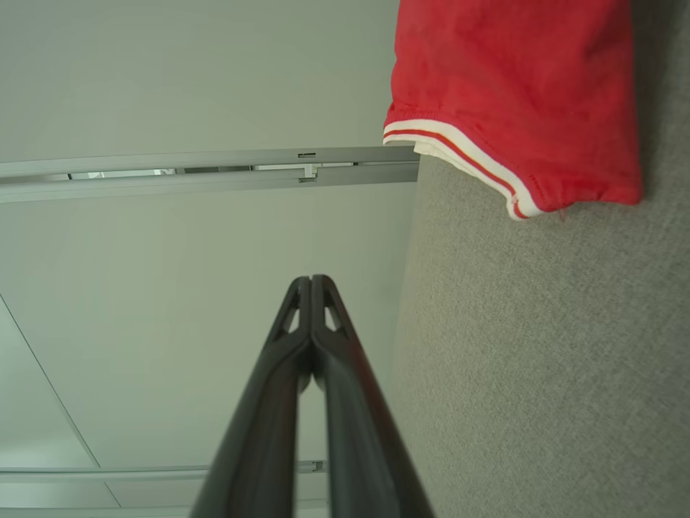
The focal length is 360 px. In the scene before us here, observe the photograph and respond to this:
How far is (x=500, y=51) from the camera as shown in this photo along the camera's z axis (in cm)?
14.6

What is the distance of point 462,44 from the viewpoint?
15.8cm

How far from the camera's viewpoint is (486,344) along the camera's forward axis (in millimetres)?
243

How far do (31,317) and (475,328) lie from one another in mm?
897

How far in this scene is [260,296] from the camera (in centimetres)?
75.2

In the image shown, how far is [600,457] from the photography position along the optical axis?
0.531ft

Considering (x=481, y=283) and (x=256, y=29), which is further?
(x=256, y=29)

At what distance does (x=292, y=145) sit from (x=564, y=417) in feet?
1.825

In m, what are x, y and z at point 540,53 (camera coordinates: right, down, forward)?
(0.070, -0.074, 0.134)

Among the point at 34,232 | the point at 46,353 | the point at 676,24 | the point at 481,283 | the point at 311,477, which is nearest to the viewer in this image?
the point at 676,24

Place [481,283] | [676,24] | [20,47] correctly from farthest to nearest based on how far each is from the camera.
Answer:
[20,47], [481,283], [676,24]

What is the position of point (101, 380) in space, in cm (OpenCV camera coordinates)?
(-59.4, 30.1, 79.7)

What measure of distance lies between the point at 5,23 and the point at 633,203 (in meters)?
0.780

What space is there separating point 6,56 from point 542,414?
31.74 inches

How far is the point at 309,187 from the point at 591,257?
21.37 inches

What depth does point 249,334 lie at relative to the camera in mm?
795

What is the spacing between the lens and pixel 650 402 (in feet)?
0.460

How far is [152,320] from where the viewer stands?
74.1 centimetres

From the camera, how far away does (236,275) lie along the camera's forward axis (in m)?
0.719

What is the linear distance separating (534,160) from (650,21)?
57mm

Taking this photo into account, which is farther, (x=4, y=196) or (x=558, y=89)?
(x=4, y=196)

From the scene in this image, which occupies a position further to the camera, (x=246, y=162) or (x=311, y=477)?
(x=311, y=477)

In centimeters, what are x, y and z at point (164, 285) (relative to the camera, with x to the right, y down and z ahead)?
(-37.8, 5.5, 70.4)
